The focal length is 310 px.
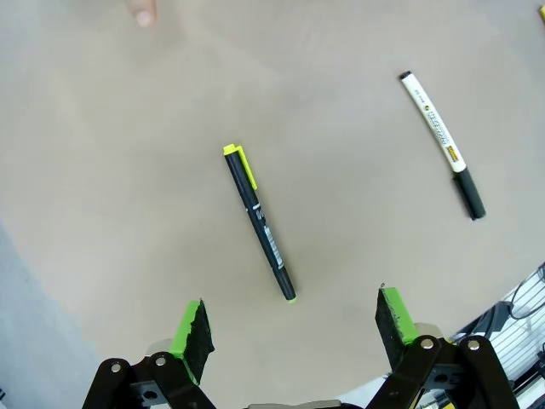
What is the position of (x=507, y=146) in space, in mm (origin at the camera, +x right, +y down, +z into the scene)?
(212, -54, 217)

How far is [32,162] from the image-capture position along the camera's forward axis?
22.3 cm

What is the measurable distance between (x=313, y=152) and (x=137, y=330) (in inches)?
9.18

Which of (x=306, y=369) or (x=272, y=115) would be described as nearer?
(x=272, y=115)

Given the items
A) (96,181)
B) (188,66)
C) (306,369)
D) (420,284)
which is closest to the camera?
(188,66)

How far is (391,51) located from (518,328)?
2.013ft

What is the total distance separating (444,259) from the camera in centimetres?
24.5

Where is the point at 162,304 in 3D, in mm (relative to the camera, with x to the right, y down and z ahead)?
(-99, 88, 259)

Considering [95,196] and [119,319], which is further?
[119,319]

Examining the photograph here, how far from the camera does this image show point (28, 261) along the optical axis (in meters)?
0.250

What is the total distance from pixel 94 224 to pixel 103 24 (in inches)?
6.72

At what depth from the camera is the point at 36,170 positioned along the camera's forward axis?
0.225 metres

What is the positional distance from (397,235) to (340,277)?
0.193 feet

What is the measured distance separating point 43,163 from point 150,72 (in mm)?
132

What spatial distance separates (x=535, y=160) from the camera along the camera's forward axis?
0.718 feet

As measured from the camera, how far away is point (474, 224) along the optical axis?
23.7cm

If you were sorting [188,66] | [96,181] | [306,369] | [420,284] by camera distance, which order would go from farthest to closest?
[306,369] → [420,284] → [96,181] → [188,66]

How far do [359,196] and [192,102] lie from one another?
5.69 inches

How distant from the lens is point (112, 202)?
23.3 cm

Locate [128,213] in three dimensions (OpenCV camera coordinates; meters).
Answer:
(-0.118, 0.005, 0.235)

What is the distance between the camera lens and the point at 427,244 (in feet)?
0.791

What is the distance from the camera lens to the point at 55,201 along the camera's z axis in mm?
233

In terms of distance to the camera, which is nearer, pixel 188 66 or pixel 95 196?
pixel 188 66
